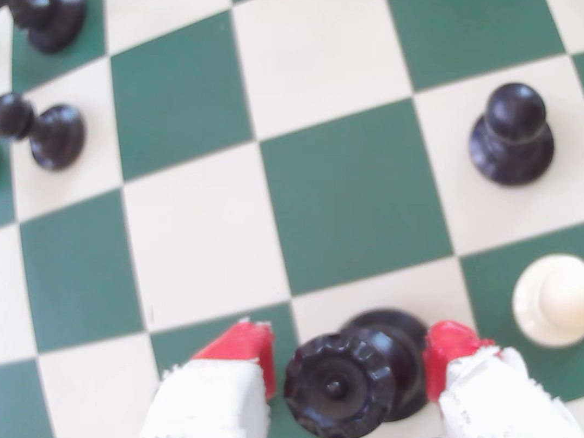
Question: What's the z-distance of the spot at pixel <295, 111> from the camera? (in cm) Just the number.
Answer: 15.7

Question: What's the z-distance of the spot at pixel <69, 187> from the camera? (in cm) Just the number.
Answer: 17.2

Question: What's the z-distance of the spot at pixel <282, 252> from the camera? (in cm) Just the number.
Answer: 15.2

Question: What's the z-distance of the spot at pixel <286, 272> from the camera? (in cm) Just the number.
Answer: 15.1

Question: What's the z-distance of the spot at pixel <159, 298> from the camera? (in cm) Just the number.
Answer: 15.9

Question: What's the z-distance of the spot at pixel <23, 328> from the camera? (in cm) Just the number.
Answer: 17.1

Question: I'd like the distance from the camera to the spot at pixel <538, 371>. (in cm) Just the number.
Answer: 13.2

